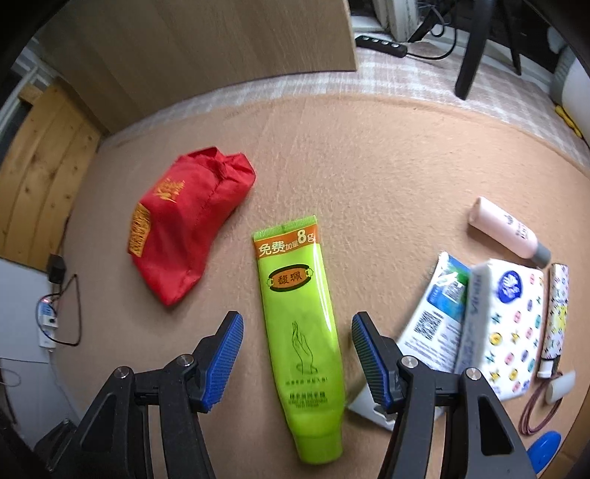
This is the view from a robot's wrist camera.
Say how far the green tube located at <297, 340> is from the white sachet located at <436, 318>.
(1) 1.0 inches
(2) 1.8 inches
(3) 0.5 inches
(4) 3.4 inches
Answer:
(4)
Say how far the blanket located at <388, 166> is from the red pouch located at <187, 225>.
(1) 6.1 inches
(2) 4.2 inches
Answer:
(1)
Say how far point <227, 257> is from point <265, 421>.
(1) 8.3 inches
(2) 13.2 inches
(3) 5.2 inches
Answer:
(3)
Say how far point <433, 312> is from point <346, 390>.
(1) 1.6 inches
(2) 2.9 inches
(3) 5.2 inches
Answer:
(2)
